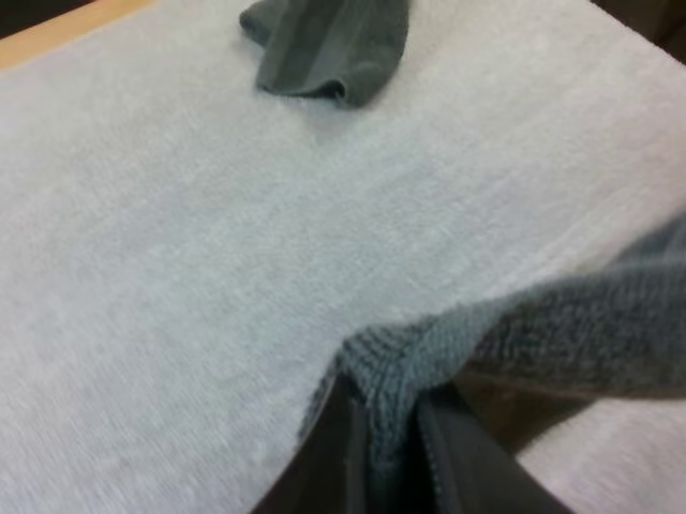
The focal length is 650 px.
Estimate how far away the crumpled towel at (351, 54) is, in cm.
55.2
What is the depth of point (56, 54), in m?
0.546
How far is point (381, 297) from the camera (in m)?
0.443
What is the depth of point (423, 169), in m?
0.503
